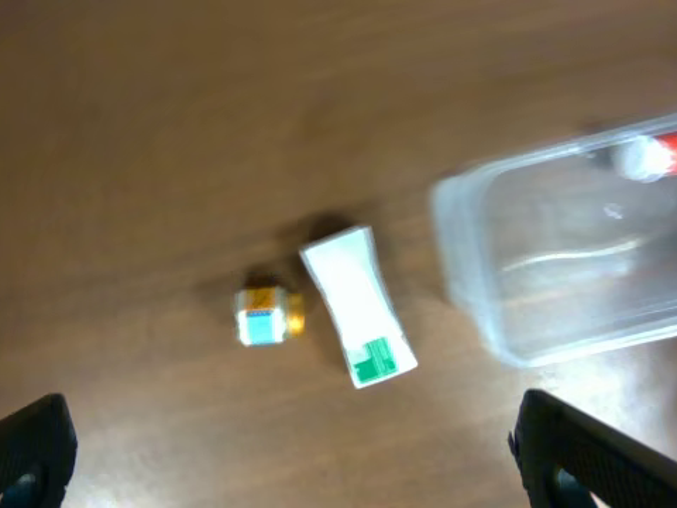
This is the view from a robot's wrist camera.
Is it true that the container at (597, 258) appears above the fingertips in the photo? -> Yes.
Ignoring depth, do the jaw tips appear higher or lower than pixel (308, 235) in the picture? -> Lower.
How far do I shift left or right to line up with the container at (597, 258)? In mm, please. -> Right 253mm.
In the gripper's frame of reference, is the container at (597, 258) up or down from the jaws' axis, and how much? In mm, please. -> Down 101mm.
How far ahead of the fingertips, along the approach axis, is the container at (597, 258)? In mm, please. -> 276mm.
